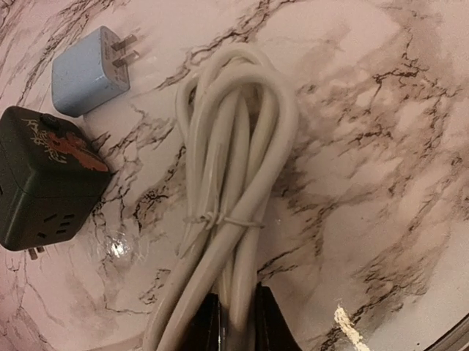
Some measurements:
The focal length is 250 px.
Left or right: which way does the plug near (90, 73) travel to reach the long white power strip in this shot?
right
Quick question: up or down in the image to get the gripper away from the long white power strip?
down
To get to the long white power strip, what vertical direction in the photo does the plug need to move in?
down
